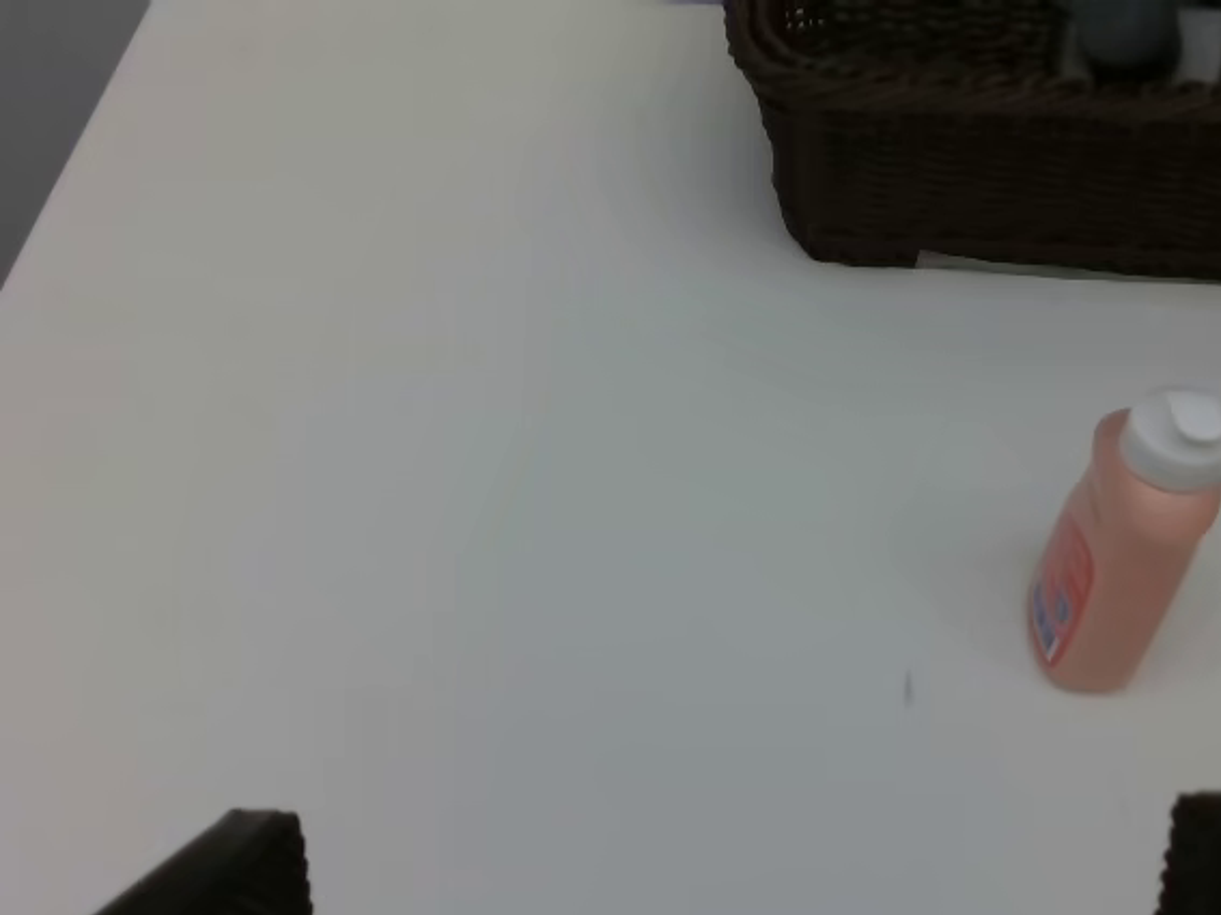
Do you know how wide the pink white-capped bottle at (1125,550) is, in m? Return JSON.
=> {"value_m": 0.039}
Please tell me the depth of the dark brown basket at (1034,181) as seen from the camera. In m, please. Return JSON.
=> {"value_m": 0.480}
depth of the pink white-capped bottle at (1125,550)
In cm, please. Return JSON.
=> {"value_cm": 35.1}
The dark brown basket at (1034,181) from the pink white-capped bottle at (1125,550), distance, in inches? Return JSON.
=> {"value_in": 7.3}
